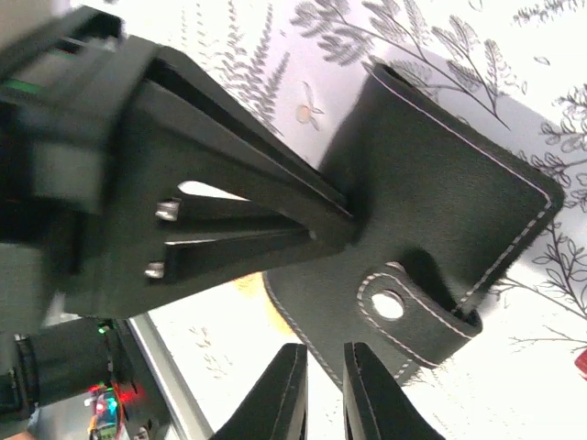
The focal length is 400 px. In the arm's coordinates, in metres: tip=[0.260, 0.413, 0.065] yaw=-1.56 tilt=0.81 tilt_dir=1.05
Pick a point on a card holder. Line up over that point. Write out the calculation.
Card holder: at (446, 211)
Going straight down, the gripper lands at: (420, 322)
Error right in the picture ≈ 0.007 m
Error up in the picture ≈ 0.035 m
Picture right, in the arm's axes = (cos(yaw), sin(yaw)) = (cos(-1.56), sin(-1.56)) = (0.011, -1.000)
Picture up, in the arm's axes = (-sin(yaw), cos(yaw)) = (1.000, 0.011)
Move = error right × picture right + error up × picture up = 0.007 × (0.011, -1.000) + 0.035 × (1.000, 0.011) = (0.035, -0.007) m
Target = tip + move = (0.260, 0.413) + (0.035, -0.007) = (0.295, 0.406) m
Length of the move = √(0.035² + (-0.007)²) = 0.036 m
Lined up before the move (within 0.02 m)? 0.036 ≥ 0.02, so no
